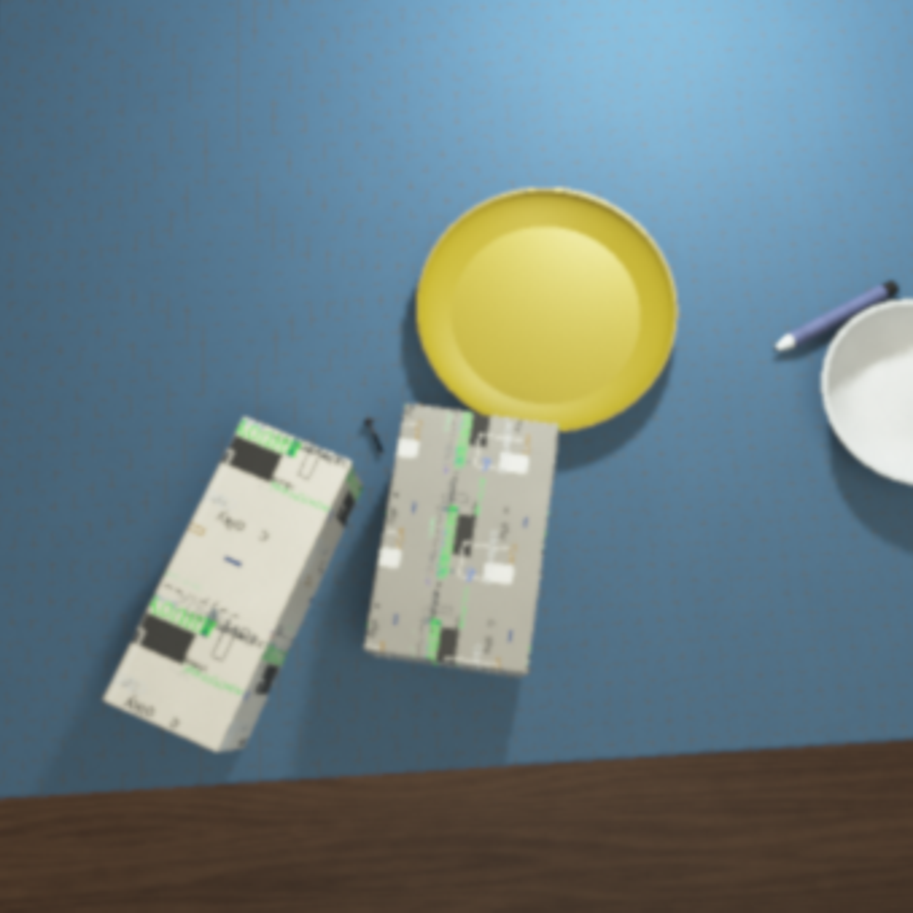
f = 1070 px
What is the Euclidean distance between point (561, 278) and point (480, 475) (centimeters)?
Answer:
24 cm.
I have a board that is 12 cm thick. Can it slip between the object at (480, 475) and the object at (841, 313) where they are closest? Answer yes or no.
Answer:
Yes.
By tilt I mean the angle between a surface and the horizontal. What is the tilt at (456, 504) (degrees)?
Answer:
0 degrees.
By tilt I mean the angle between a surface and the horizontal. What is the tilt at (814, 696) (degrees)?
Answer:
0 degrees.
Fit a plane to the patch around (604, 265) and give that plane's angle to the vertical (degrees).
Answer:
88 degrees.
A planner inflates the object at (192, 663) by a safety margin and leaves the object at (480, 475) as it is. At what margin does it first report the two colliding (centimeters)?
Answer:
3 cm.
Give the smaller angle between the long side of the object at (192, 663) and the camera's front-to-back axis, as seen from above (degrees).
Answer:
28 degrees.
